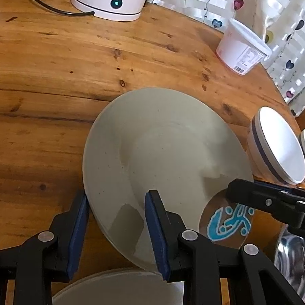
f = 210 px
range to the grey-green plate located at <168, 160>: 162 mm
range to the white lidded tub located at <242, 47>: 355 mm
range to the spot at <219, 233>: 148 mm
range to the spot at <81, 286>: 110 mm
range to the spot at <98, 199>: 113 mm
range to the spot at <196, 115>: 186 mm
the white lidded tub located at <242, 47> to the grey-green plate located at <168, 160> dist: 338 mm
